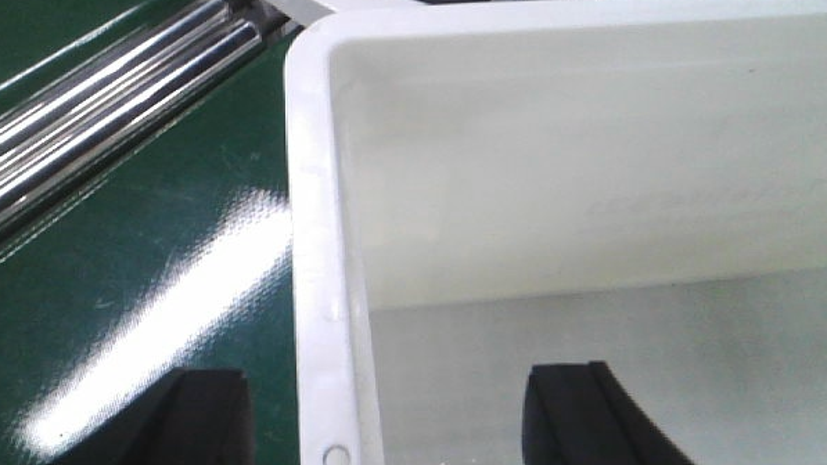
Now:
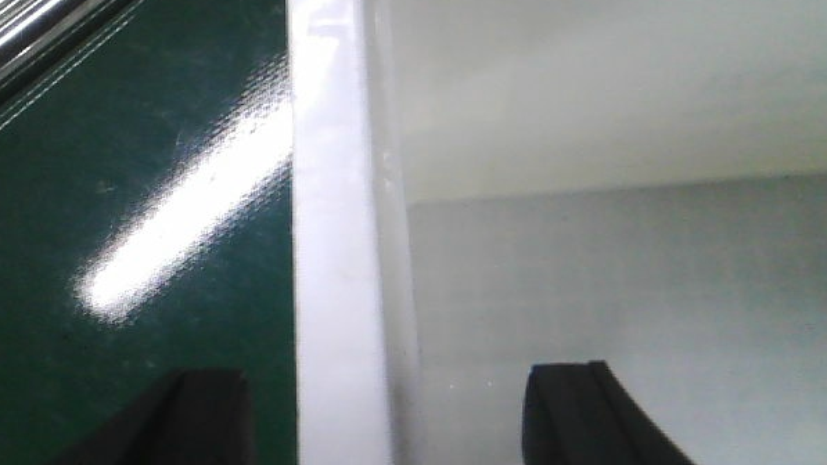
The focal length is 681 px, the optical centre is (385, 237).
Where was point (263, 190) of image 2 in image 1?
[241, 302]
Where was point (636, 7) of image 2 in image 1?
[525, 154]
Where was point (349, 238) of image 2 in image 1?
[329, 296]
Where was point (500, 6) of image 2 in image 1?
[429, 153]
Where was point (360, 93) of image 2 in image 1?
[335, 207]
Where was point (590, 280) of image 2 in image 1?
[520, 372]
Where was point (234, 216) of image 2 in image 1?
[216, 325]
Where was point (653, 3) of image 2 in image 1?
[536, 151]
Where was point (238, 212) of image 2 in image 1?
[219, 321]
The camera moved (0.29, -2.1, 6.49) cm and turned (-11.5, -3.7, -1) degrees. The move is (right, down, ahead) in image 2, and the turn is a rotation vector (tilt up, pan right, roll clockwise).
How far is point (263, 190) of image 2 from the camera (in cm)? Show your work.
Same point in image 1: (241, 302)
Lens distortion: small
Without the rotation = (241, 302) rotated by (11.5, 3.7, 1) degrees = (286, 163)
Parallax in y = 163 - 190 = -27 px
Pixels from centre = 163 - 237 = -74 px
Depth = (focal length * move down - pixels from centre * move ahead) / parallax = (681 * (-2.1) - (-74) * 6.49) / (-27) = (-1430.1 - (-480.26)) / (-27) = -949.84 / (-27) = 35.2 cm
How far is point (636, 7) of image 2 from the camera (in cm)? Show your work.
Same point in image 1: (525, 154)
Lens distortion: small
Without the rotation = (525, 154) rotated by (11.5, 3.7, 1) degrees = (582, 10)
Parallax in x = 582 - 636 = -54 px
Pixels from centre = 582 - 385 = 197 px
Depth = (focal length * move right - pixels from centre * move ahead) / parallax = (681 * 0.29 - 197 * 6.49) / (-54) = (197.49 - 1278.53) / (-54) = -1081.04 / (-54) = 20.0 cm
